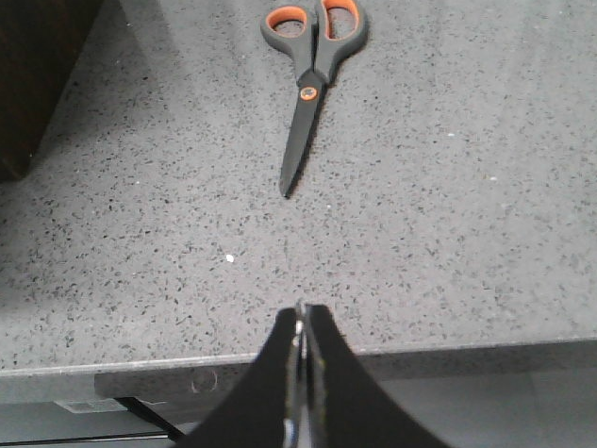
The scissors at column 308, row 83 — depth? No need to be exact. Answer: about 30 centimetres
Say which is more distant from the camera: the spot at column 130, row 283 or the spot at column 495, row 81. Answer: the spot at column 495, row 81
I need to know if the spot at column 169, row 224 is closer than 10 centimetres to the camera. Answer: no
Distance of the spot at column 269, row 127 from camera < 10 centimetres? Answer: no
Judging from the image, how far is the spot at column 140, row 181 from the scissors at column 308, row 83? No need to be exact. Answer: about 12 centimetres
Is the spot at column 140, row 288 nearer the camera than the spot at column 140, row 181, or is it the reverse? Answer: the spot at column 140, row 288
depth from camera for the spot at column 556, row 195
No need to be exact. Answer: about 23 centimetres
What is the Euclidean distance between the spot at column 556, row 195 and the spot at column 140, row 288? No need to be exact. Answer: about 21 centimetres
